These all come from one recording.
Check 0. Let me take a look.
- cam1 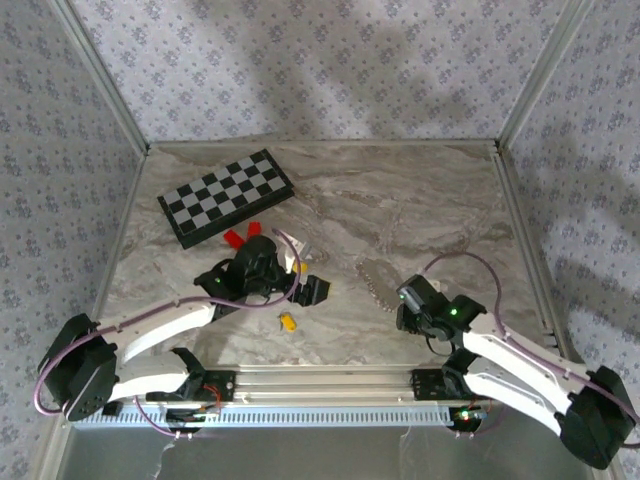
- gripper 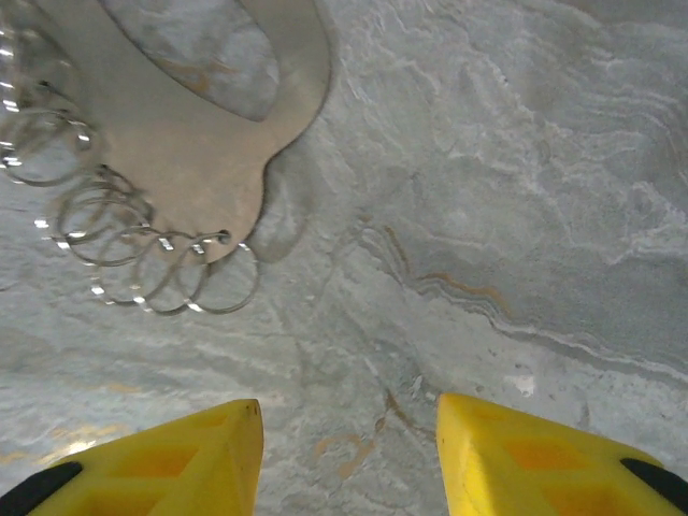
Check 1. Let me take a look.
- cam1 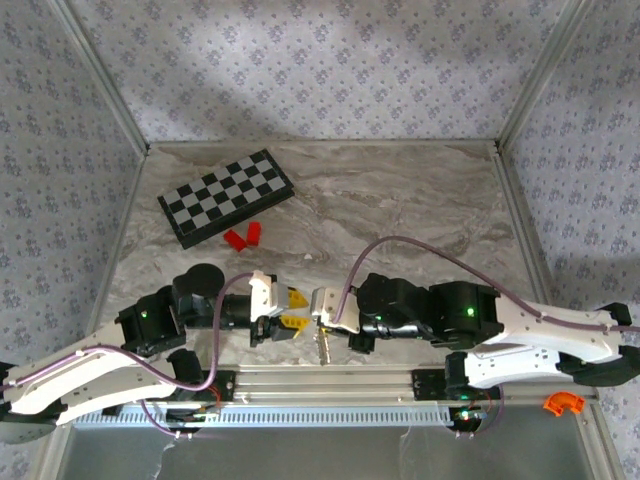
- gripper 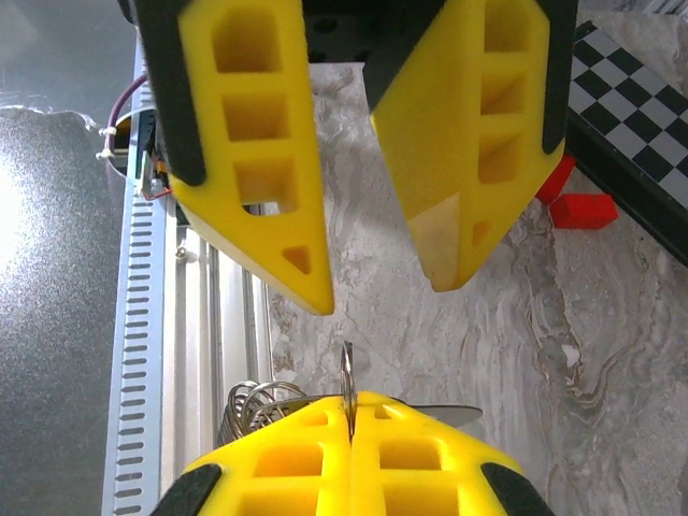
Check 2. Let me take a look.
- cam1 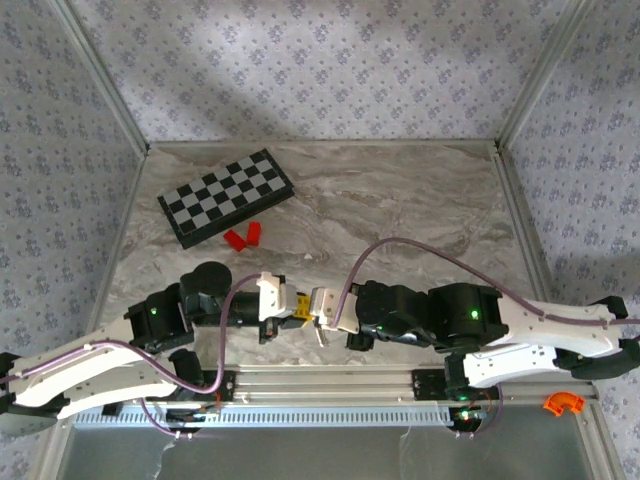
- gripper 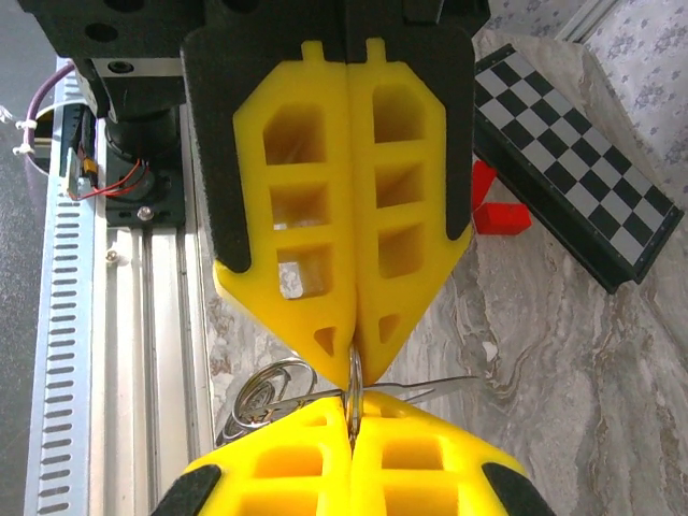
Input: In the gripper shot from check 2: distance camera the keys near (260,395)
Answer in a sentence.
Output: The scene depth at the keys near (260,395) is 373 mm.
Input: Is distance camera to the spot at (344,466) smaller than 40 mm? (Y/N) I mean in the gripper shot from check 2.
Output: N
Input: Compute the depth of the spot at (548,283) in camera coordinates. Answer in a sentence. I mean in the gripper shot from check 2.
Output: Judging by eye, the spot at (548,283) is 520 mm from the camera.
